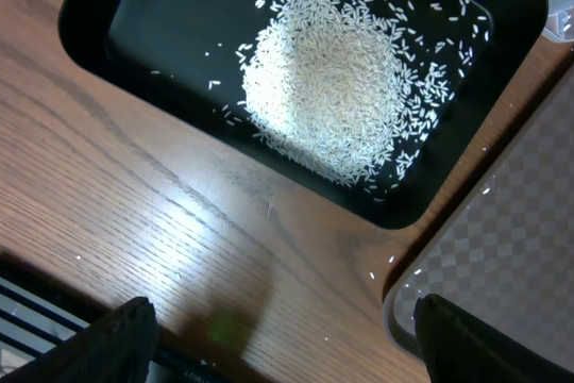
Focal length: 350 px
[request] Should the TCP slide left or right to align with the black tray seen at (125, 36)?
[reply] left
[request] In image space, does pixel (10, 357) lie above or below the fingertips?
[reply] below
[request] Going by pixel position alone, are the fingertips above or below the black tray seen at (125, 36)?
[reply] below
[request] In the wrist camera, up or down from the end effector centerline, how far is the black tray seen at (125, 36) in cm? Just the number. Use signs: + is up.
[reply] +6.4
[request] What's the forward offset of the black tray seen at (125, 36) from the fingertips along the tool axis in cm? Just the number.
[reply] 20.1
